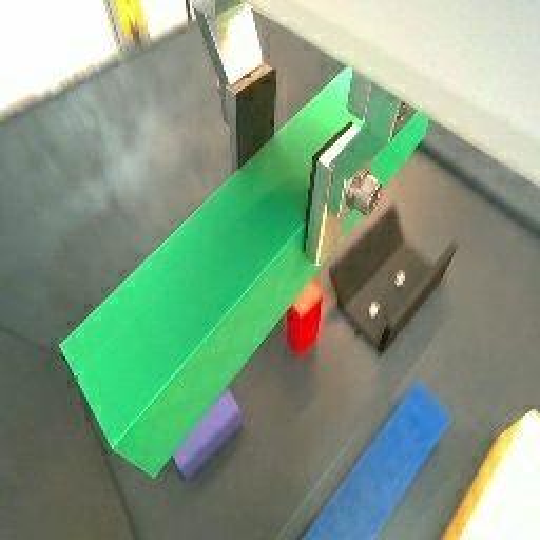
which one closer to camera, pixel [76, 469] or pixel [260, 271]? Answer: pixel [260, 271]
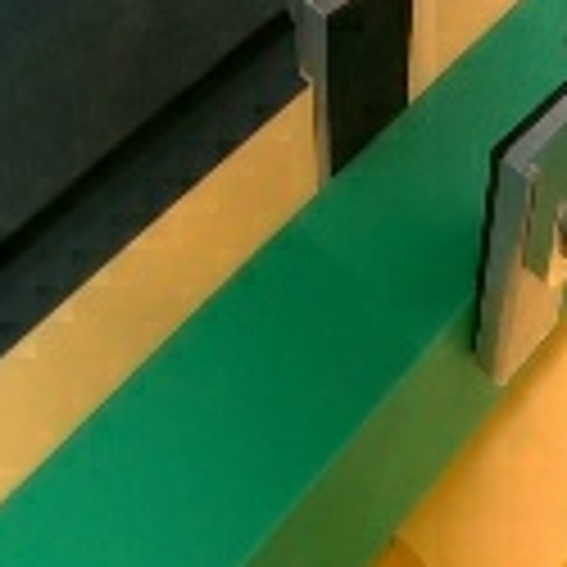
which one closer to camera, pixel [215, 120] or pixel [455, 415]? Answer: pixel [455, 415]
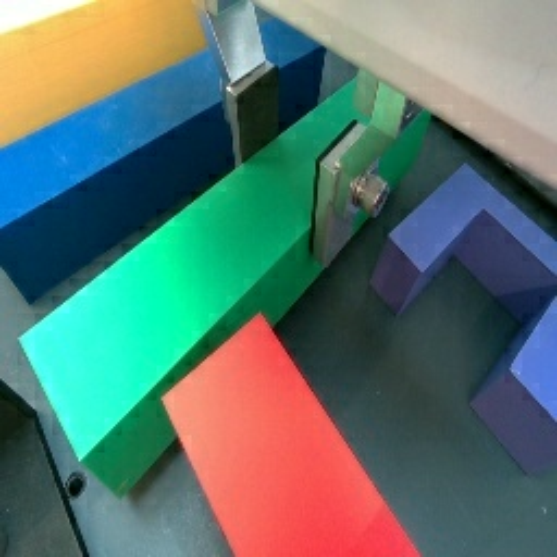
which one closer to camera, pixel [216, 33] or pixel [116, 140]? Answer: pixel [216, 33]
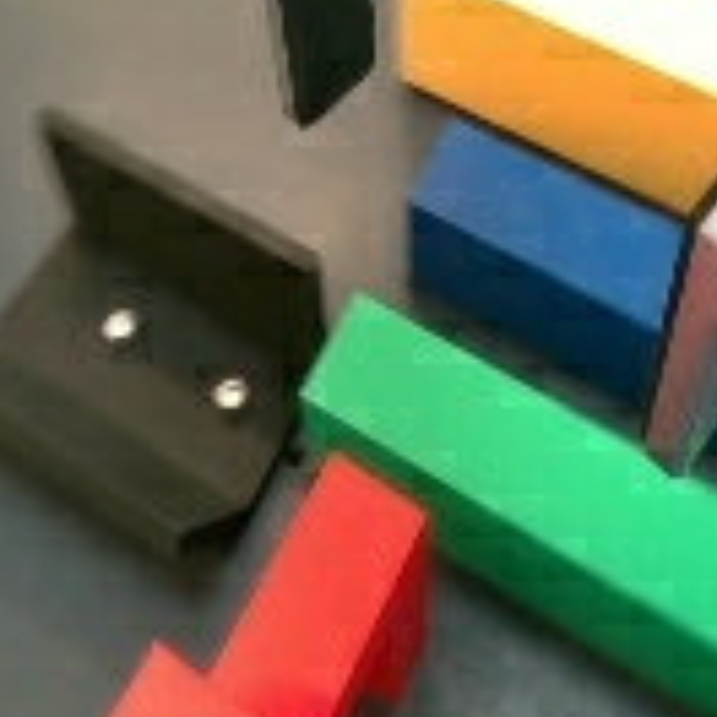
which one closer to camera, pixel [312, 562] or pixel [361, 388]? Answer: pixel [312, 562]
